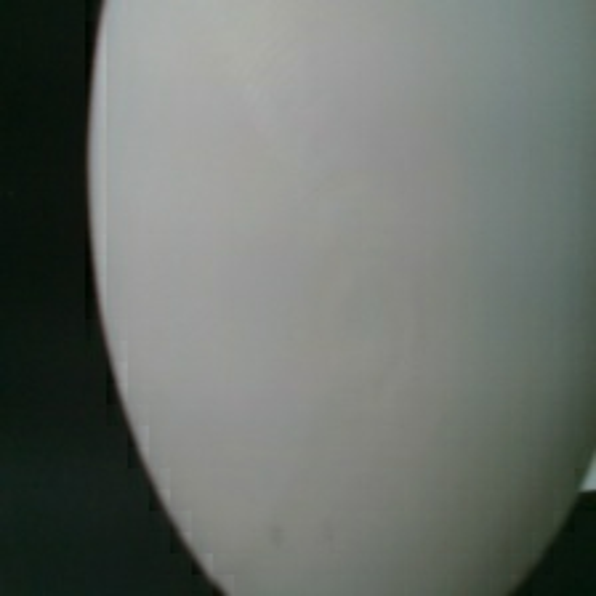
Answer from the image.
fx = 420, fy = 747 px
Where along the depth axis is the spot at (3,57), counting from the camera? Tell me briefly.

Looks like 193 millimeters.

